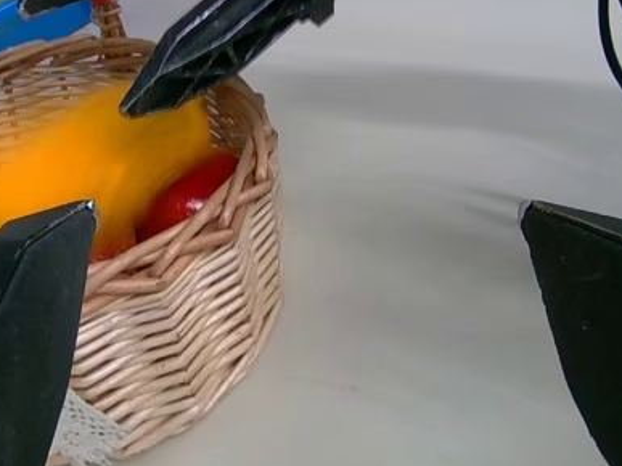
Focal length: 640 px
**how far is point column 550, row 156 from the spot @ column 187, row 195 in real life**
I get 9.1 inches.

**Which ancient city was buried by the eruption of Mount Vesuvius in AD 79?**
Pompeii

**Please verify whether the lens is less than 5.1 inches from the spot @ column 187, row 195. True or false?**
False.

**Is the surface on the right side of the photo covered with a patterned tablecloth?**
No, the surface there is plain and pale.

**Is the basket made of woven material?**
Yes, the basket is woven from thin, light brown strands.

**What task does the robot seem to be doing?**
Moving items into or out of a basket

